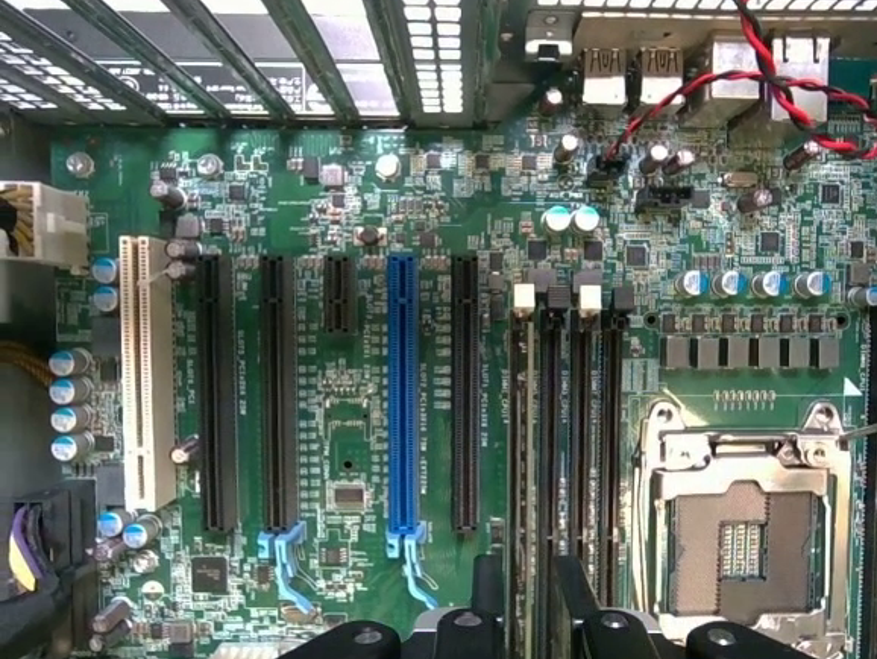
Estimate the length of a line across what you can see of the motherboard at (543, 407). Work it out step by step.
Actual span ~ 26.9 cm
Edges: (63, 409), (865, 406)
Span in the image = sqrt((865 - 63)**2 + (409 - 406)**2) = 802 px
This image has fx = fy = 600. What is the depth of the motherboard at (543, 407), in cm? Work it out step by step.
Distance from the camera = focal length * actual span / span in the image = 600 * 26.9 / 802 = 20.1 cm
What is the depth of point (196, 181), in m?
0.197
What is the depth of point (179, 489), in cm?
20.0
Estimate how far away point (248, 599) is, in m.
0.203
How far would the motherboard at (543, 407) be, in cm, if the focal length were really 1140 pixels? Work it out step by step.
Distance from the camera = focal length * actual span / span in the image = 1140 * 26.9 / 802 = 38.2 cm
